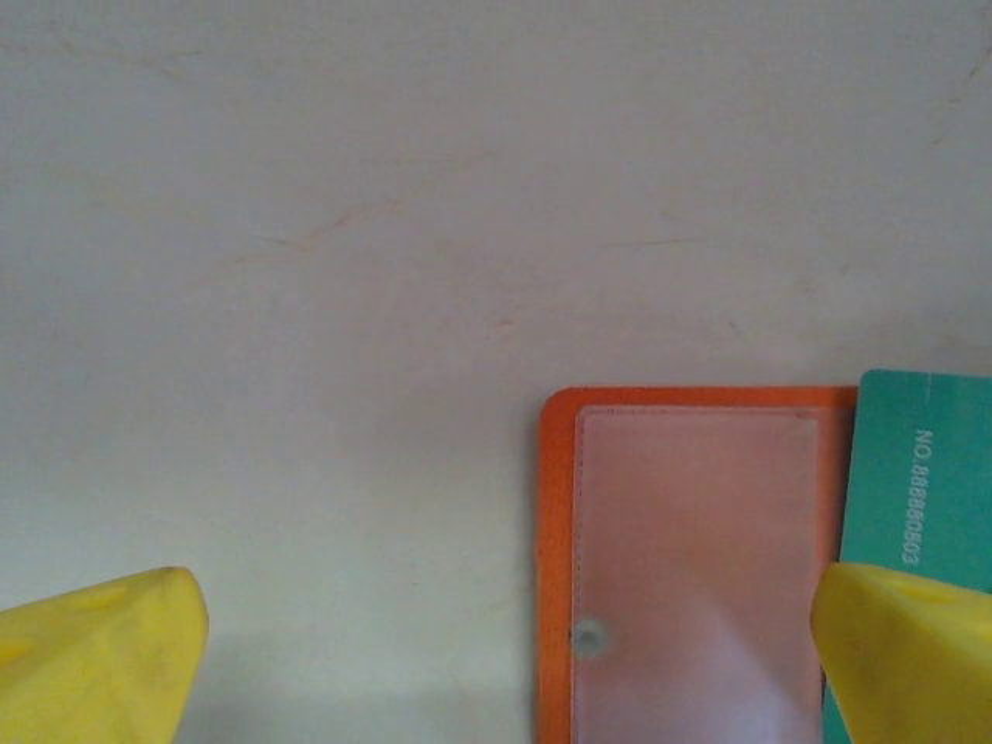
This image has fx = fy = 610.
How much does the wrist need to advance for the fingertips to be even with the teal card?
3.1 cm.

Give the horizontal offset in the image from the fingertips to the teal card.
Right: 8.5 cm.

